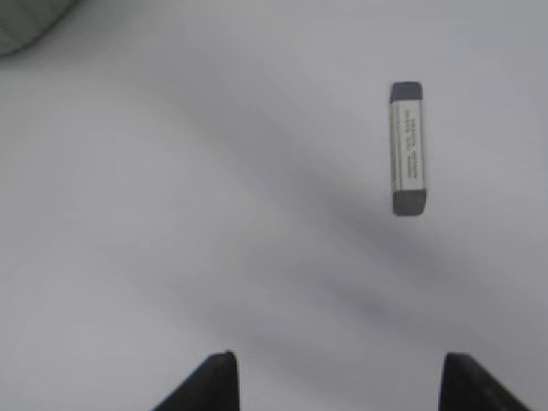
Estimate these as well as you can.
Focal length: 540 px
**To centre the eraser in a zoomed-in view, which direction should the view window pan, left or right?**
right

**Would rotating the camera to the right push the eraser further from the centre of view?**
no

